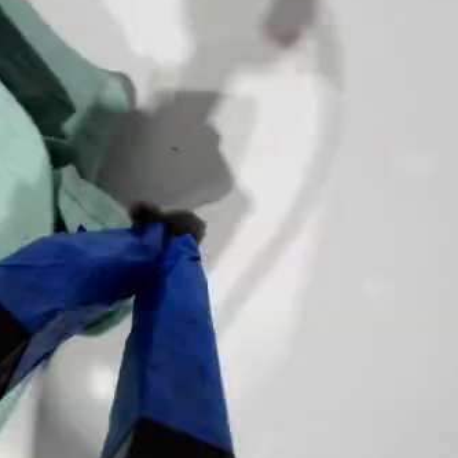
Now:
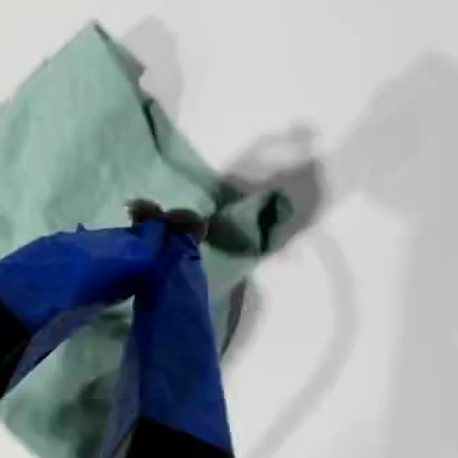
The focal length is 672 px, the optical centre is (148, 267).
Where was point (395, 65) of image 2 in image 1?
out of view
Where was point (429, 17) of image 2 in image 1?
out of view
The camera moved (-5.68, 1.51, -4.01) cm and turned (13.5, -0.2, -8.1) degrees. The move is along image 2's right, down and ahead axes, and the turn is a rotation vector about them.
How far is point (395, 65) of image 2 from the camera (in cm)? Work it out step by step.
Match in image 1: out of view, so can't triangulate
Depth ≈ 29.7 cm
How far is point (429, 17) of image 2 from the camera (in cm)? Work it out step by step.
Match in image 1: out of view, so can't triangulate
Depth ≈ 29.4 cm
